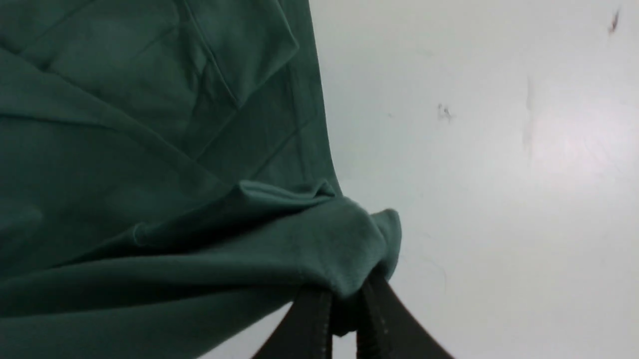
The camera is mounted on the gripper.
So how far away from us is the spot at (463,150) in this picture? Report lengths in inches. 13.3 inches
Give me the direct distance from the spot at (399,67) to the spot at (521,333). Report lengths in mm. 216 millimetres
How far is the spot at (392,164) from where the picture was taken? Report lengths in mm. 330 millimetres
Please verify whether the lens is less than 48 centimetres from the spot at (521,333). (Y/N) Y
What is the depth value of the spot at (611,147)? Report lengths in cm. 34.9 centimetres
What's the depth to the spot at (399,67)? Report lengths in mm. 334 millimetres
